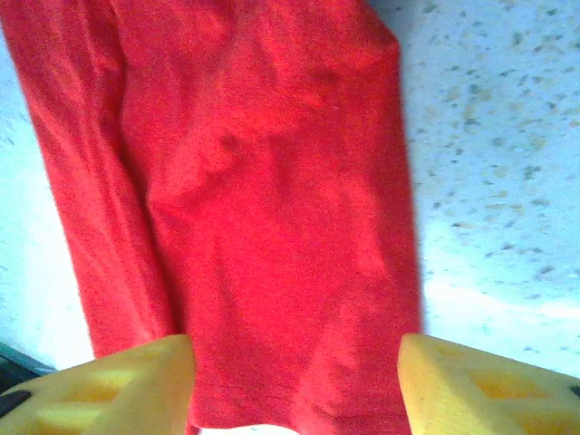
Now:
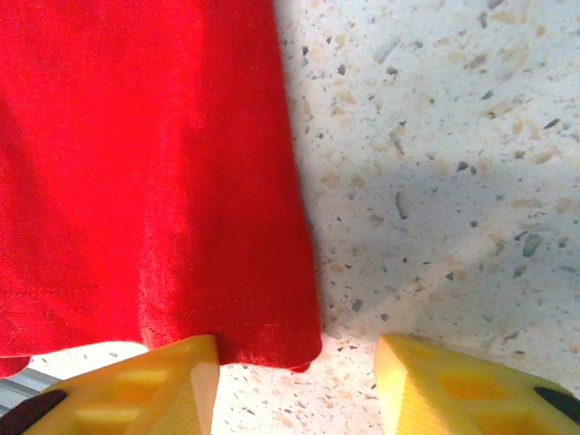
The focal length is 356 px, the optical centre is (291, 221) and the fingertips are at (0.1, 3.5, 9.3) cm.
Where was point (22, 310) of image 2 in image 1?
[217, 397]
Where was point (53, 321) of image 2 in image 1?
[235, 406]
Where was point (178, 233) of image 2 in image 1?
[342, 363]
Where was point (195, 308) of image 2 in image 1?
[354, 414]
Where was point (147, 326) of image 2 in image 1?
[308, 420]
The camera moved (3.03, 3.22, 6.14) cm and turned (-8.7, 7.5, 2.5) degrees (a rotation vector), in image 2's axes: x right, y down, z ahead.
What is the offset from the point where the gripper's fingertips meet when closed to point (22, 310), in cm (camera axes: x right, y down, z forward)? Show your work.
Match in image 1: (217, 397)
Lens distortion: small
Corrected for the turn = (217, 397) rotated by (8.7, -7.5, -2.5) degrees = (179, 342)
Disparity in x = 179 - 22 = 157 px
Pixels from centre = 179 - 291 = -112 px
Depth = (focal length × move right - pixels from centre × move ahead) / disparity = (356 × 3.03 - (-112) × 6.14) / 157 = (1078.68 - (-687.68)) / 157 = 1766.36 / 157 = 11.3 cm
Right of the camera ≈ -8.7 cm
Down from the camera ≈ 2.9 cm
From the fingertips = (right, down, depth) - fingertips = (-8.7, 2.9, 11.3) - (0.1, 3.5, 9.3) = (-8.8, -0.6, 2.0) cm
Between the fingers? no
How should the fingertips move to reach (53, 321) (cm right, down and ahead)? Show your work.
Match in image 1: (235, 406)
Lens distortion: small
Corrected for the turn = (235, 406) rotated by (8.7, -7.5, -2.5) degrees = (198, 349)
Disparity in x = 198 - 53 = 145 px
Pixels from centre = 198 - 291 = -93 px
Depth = (focal length × move right - pixels from centre × move ahead) / disparity = (356 × 3.03 - (-93) × 6.14) / 145 = (1078.68 - (-571.02)) / 145 = 1649.7 / 145 = 11.4 cm
Right of the camera = (x - centre x) × depth / focal length = (53 - 291) × 11.4 / 356 = -7.6 cm
Down from the camera = (y - centre y) × depth / focal length = (321 - 221) × 11.4 / 356 = 3.2 cm
From the fingertips = (right, down, depth) - fingertips = (-7.6, 3.2, 11.4) - (0.1, 3.5, 9.3) = (-7.7, -0.3, 2.1) cm
Between the fingers? no
